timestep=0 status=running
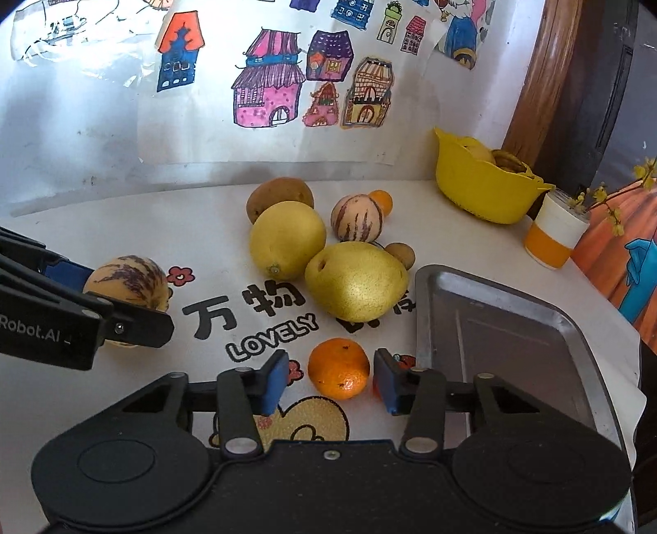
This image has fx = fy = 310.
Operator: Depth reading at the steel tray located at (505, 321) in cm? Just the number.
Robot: 25.0
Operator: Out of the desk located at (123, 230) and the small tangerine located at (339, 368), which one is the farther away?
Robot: desk
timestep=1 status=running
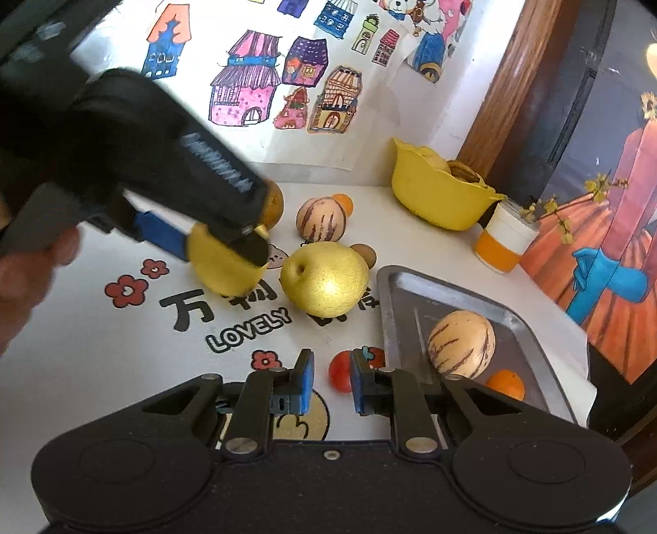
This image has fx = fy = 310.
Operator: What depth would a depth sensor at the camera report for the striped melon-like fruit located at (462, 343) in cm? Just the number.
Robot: 19.3
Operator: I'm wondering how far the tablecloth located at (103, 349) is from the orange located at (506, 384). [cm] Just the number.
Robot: 26.7
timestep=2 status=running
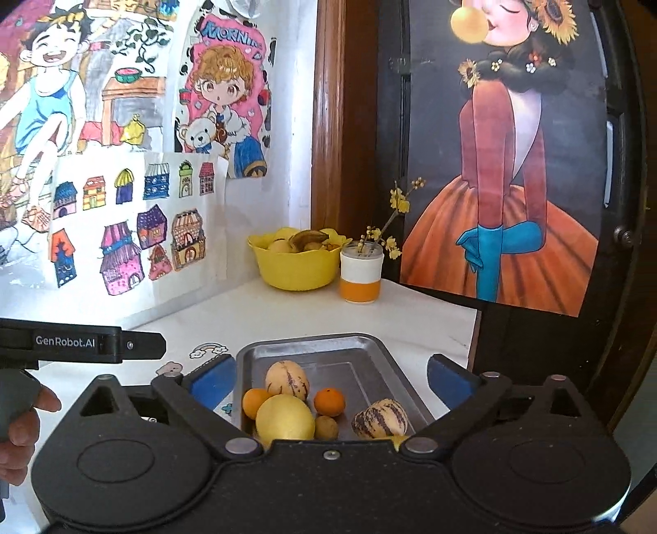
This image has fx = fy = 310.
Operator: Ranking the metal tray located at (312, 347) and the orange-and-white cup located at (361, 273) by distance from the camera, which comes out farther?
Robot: orange-and-white cup
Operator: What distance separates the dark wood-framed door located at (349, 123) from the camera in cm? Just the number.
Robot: 67.2
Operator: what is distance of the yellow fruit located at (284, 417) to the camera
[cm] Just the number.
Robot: 24.7
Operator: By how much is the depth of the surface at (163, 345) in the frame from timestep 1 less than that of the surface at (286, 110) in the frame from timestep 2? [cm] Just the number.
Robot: 50.9
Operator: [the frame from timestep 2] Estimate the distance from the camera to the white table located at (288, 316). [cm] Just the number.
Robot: 53.4
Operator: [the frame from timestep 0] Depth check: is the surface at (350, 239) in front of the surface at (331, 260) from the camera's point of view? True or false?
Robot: false
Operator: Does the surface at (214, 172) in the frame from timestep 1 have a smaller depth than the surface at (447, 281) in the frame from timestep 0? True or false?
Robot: true
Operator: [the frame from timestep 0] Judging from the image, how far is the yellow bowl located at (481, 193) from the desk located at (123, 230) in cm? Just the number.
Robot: 43.7
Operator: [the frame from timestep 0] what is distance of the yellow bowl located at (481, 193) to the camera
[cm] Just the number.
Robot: 39.3
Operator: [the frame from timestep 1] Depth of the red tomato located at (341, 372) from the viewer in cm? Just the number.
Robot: 17.1
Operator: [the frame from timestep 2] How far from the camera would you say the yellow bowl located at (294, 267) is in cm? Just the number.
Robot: 57.4
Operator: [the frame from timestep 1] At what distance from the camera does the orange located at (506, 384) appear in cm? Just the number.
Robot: 19.2
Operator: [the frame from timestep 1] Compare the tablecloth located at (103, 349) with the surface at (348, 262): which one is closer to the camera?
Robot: tablecloth located at (103, 349)
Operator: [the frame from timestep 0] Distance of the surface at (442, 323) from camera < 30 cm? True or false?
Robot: true
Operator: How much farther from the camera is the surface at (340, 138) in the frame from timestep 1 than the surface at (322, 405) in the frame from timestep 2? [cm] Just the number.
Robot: 10.7
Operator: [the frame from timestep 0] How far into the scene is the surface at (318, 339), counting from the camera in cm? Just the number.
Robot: 19.4
